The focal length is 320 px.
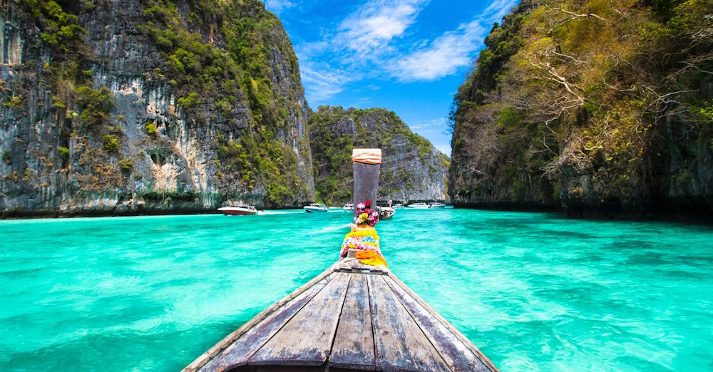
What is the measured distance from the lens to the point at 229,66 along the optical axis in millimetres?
33861

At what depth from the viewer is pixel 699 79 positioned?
9.54 meters

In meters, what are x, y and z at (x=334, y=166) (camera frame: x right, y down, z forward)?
(-5.03, -4.24, 71.22)

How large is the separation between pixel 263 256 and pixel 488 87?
28621mm

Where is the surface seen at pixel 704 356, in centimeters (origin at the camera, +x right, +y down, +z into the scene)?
(325, 160, 301)

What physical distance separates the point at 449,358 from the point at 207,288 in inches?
194

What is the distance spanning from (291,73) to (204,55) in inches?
967

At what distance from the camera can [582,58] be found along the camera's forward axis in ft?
46.5

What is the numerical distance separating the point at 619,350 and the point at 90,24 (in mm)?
34833

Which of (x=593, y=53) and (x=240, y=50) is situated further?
(x=240, y=50)

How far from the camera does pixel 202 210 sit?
30098mm

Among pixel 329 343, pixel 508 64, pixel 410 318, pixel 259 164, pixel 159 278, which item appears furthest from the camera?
pixel 259 164

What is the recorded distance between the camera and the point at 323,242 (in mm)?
10978

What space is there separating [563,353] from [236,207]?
86.1ft

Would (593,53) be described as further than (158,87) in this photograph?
No

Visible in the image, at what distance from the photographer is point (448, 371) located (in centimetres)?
159

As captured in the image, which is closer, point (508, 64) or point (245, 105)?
point (508, 64)

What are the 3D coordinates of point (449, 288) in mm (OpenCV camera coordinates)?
(1549, 1727, 5348)

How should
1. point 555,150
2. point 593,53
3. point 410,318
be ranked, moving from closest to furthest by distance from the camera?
1. point 410,318
2. point 593,53
3. point 555,150

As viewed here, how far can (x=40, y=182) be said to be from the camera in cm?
2068

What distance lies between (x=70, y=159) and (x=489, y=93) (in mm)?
33535

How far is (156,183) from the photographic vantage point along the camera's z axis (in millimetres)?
25169

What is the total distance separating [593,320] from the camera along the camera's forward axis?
390 cm
